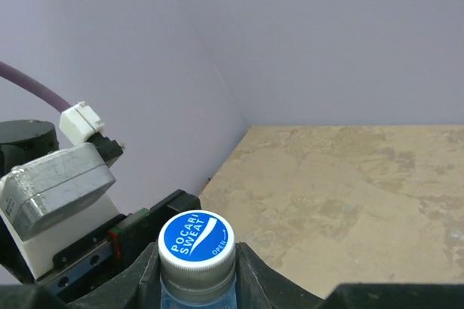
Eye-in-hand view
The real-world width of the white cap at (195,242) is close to 2.7 centimetres.
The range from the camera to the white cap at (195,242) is 12.0 centimetres.
